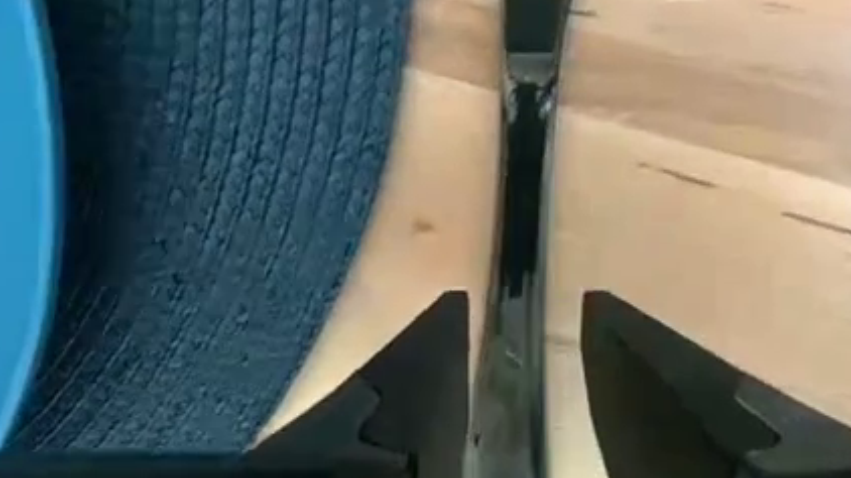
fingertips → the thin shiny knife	55 millimetres
